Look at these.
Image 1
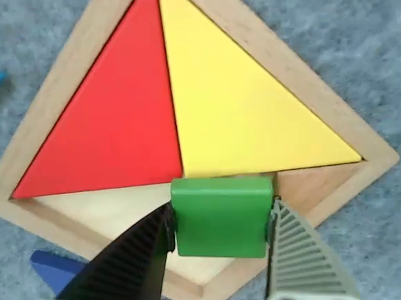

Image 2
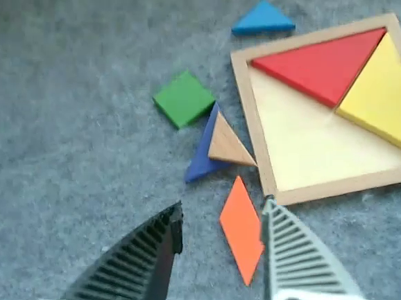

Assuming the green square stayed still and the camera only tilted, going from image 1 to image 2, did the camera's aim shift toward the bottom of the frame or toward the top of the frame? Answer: Toward the bottom of the frame.
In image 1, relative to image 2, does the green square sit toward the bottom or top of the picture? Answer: Bottom.
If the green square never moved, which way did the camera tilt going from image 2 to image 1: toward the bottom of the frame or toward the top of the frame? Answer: Toward the top of the frame.
